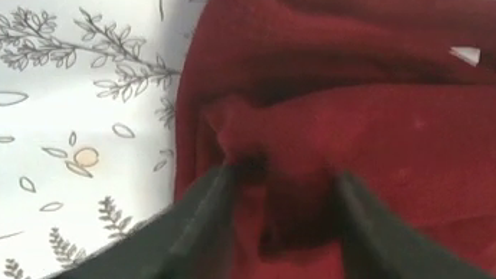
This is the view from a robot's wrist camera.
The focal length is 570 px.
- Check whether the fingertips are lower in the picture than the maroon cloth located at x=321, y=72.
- Yes.
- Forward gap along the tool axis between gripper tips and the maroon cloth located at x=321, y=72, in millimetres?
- The maroon cloth located at x=321, y=72 is 44 mm ahead.
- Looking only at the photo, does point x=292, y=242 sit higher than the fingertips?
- No.
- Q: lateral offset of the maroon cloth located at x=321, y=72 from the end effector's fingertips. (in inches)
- 0.5 in to the right.
